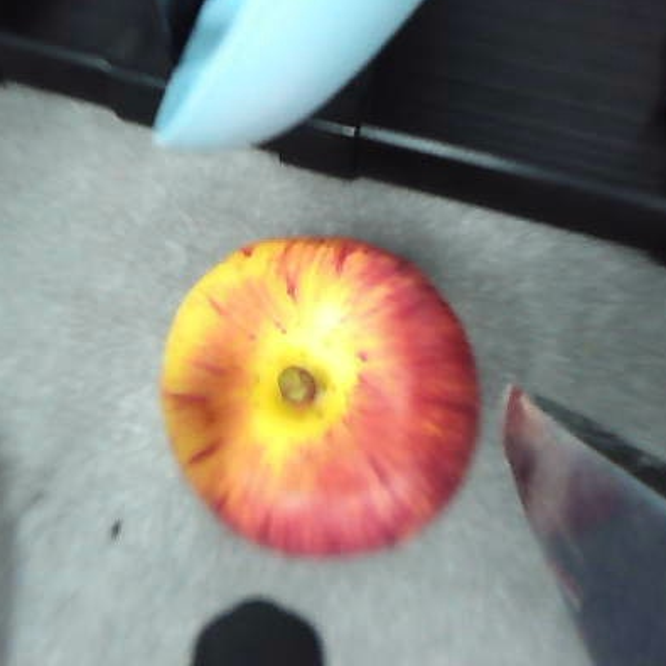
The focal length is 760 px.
How far across, left or right, is the apple @ (321, 400) from the jaws?
1.5 centimeters to the right
How far in the gripper's pointing direction does the apple @ (321, 400) lie beyond the fingertips?
1.4 centimeters
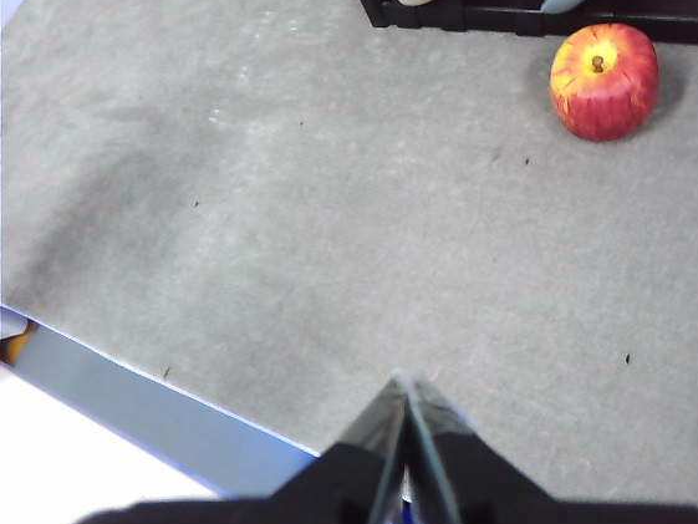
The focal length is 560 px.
How far across, left or right, is the apple @ (604, 72) from the jaws?
12.6 centimeters to the right
How far in the gripper's pointing direction does the apple @ (604, 72) lie beyond the fingertips?
26.8 centimeters
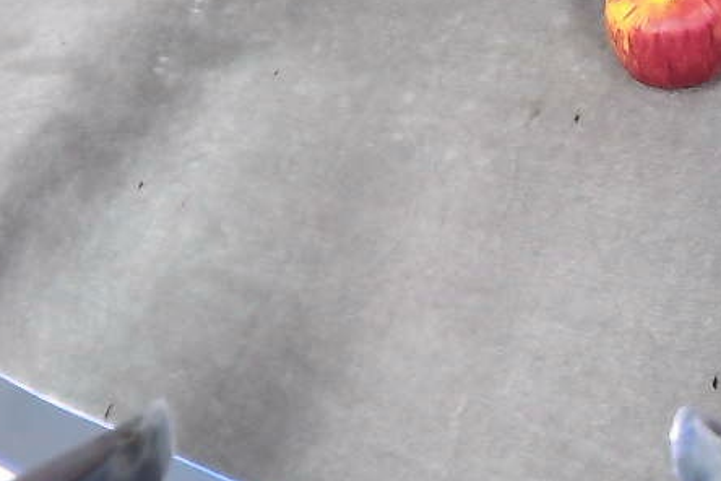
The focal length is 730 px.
How far across, left or right, is the apple @ (677, 12) from the jaws?
11.8 centimeters to the right
How far in the gripper's pointing direction does the apple @ (677, 12) lie beyond the fingertips?
25.3 centimeters
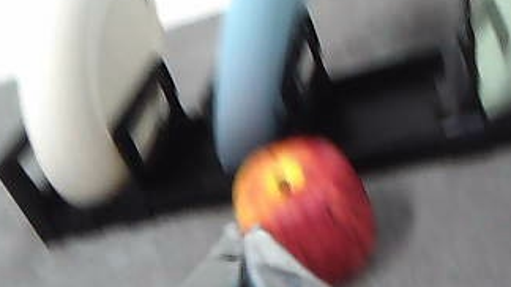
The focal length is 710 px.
How far across, left or right, is the apple @ (297, 190) from the jaws?
2.7 centimeters to the right
How far in the gripper's pointing direction does the apple @ (297, 190) lie beyond the fingertips?
20.1 centimeters
